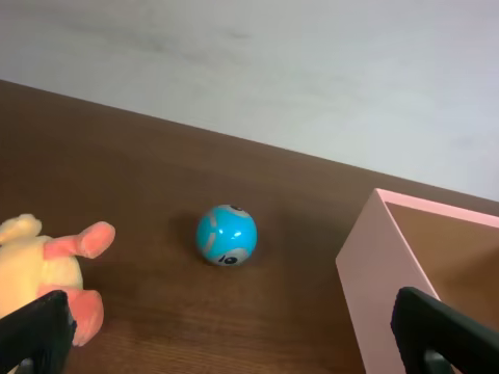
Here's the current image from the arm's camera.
**Distance of the blue ball at (227, 237) from the lens in mm? Tell me briefly.**
Looks like 310 mm.

**In the real world, how wide is the blue ball at (227, 237) in mm? Tell me briefly.**
57 mm, roughly.

